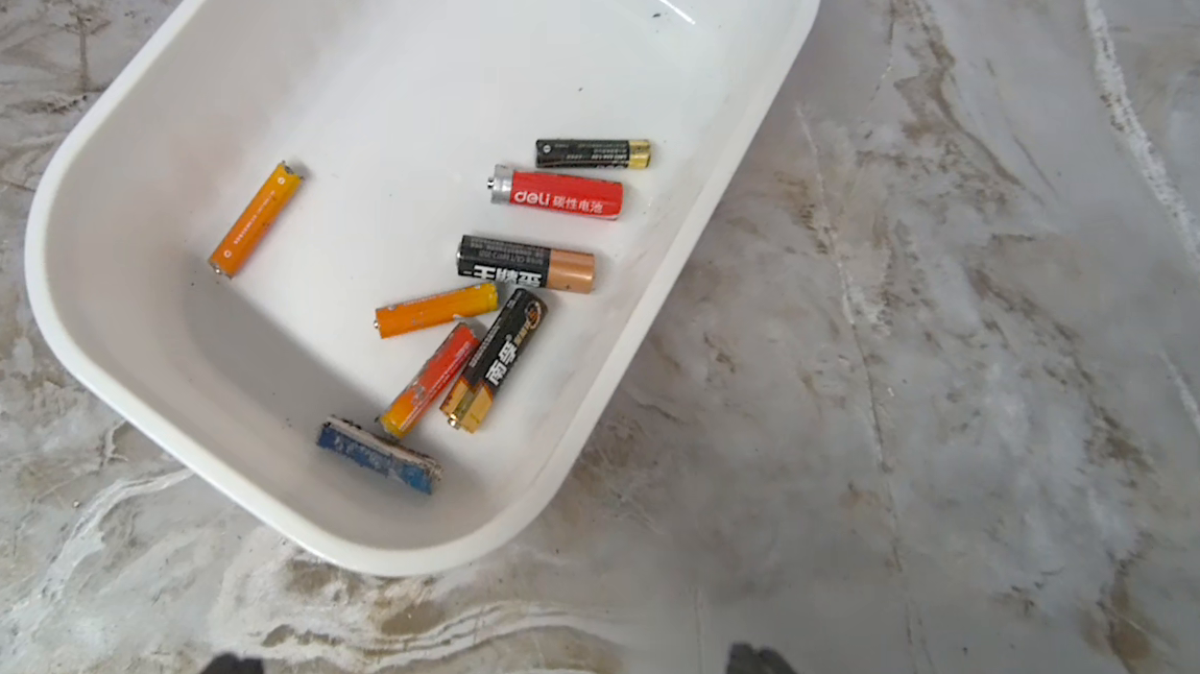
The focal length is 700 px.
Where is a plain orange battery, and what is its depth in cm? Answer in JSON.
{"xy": [440, 372], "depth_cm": 24.0}
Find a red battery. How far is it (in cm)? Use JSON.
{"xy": [565, 194], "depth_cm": 25.9}
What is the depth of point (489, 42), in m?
0.285
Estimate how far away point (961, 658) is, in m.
0.233
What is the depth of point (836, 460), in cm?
24.9
